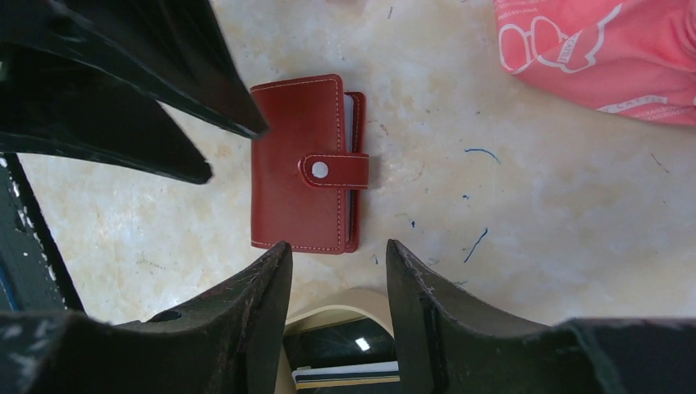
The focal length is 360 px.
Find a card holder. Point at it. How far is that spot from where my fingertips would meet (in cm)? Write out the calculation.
Where the fingertips would meet: at (338, 248), depth ~ 14.9 cm
Card holder: at (310, 162), depth ~ 20.7 cm
Forward = object depth - fingertip depth = 20.7 - 14.9 = 5.8 cm
Right of the fingertips ~ -1.8 cm
Down from the fingertips ~ -4.2 cm
Straight-line distance = sqrt(forward**2 + right**2 + down**2) = sqrt(5.8**2 + (-1.8)**2 + (-4.2)**2) = 7.4 cm
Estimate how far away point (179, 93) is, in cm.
13.3
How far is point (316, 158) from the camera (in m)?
0.206
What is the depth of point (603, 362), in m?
0.031
